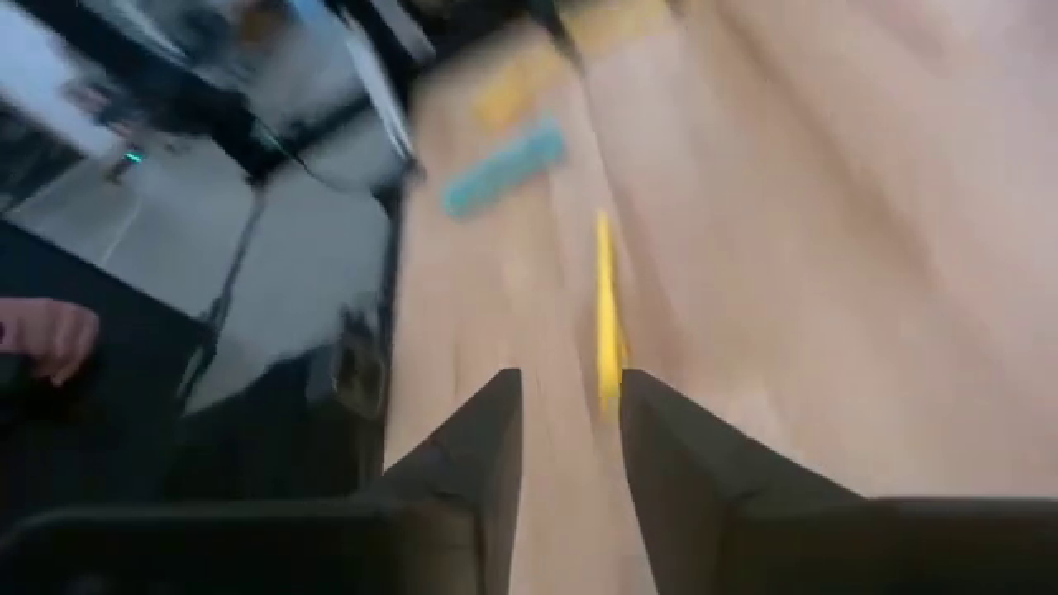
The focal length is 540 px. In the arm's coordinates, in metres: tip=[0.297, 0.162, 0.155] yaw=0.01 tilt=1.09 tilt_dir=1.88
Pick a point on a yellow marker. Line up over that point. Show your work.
Yellow marker: pixel (612, 337)
Going straight down, the gripper lands at: (751, 556)
Gap right in the image ≈ -0.048 m
Gap up in the image ≈ 0.122 m
Image right, in the arm's axes = (cos(yaw), sin(yaw)) = (cos(0.01), sin(0.01)) = (1.000, 0.010)
Image up, in the arm's axes = (-sin(yaw), cos(yaw)) = (-0.010, 1.000)
Move = gap right × image right + gap up × image up = -0.048 × (1.000, 0.010) + 0.122 × (-0.010, 1.000) = (-0.049, 0.122) m
New position = tip + move = (0.297, 0.162) + (-0.049, 0.122) = (0.248, 0.284) m
Distance to move = √((-0.049)² + 0.122²) = 0.131 m
Lined up before the move (within 0.02 m)? 0.131 ≥ 0.02, so no
